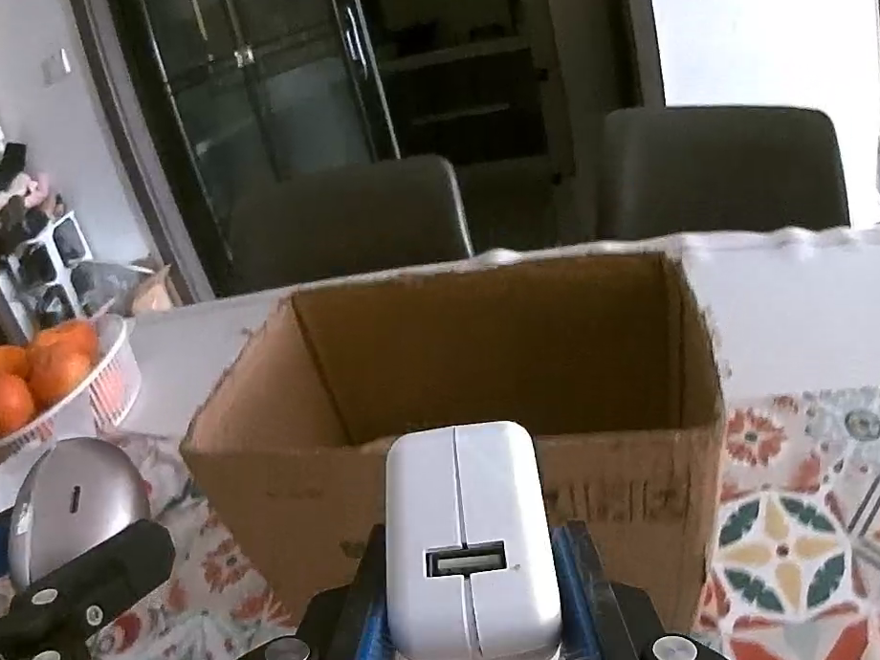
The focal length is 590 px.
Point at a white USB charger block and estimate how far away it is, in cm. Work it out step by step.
Position in the image: (473, 554)
Endpoints: (388, 560), (550, 545)
Apparent span = sqrt((550 - 388)^2 + (560 - 545)^2) = 163 px
True span ≈ 2.7 cm
Depth = focal length * true span / apparent span = 590 * 2.7 / 163 = 9.8 cm
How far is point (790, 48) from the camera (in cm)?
111.8
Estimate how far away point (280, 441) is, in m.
0.329
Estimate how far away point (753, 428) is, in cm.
39.0
